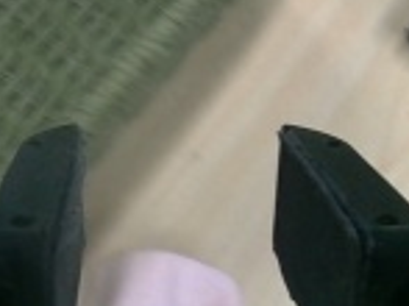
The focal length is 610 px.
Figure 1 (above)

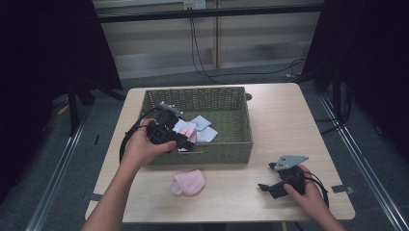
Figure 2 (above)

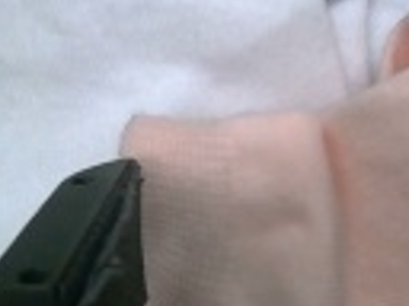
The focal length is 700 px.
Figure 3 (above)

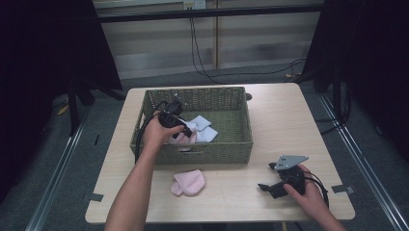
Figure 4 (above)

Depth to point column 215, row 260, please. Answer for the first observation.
272 mm
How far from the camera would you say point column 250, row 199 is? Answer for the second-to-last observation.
104 mm
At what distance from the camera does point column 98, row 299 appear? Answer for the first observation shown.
249 mm
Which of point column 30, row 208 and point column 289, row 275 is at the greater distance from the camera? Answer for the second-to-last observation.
point column 30, row 208
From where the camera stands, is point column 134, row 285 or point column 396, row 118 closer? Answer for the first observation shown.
point column 134, row 285
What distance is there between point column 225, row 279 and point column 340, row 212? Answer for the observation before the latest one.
20 mm
